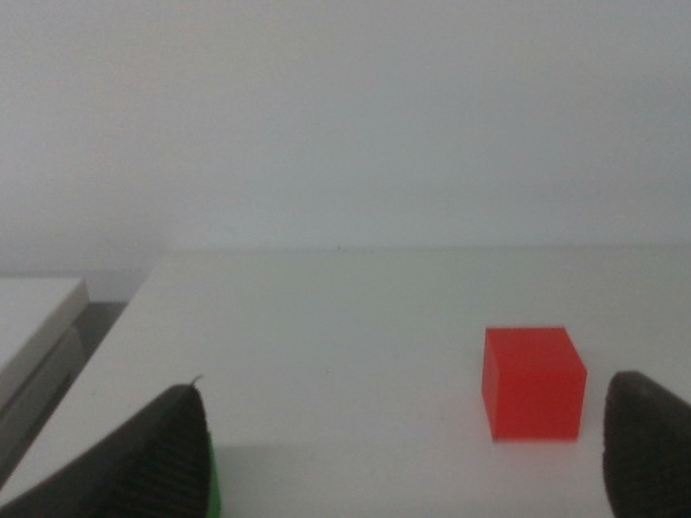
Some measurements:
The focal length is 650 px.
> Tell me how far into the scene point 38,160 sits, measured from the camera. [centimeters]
63
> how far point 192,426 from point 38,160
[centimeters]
60
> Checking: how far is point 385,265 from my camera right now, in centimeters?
63
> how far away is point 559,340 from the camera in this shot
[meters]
0.40
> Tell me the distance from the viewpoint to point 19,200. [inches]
26
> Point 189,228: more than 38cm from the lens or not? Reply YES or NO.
YES
